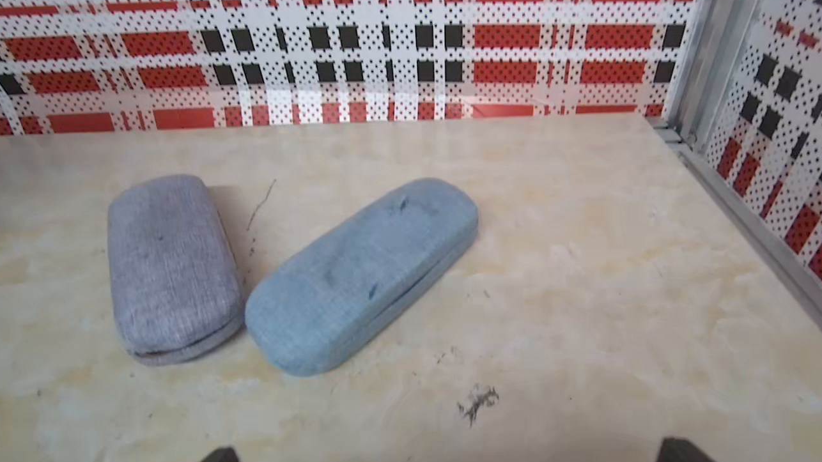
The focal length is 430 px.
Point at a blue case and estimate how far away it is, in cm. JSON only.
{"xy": [360, 277], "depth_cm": 24.3}
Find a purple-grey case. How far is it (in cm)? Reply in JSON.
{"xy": [170, 270], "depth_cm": 24.0}
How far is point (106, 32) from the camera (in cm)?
42.8
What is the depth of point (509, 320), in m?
0.262
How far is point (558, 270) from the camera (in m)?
0.294
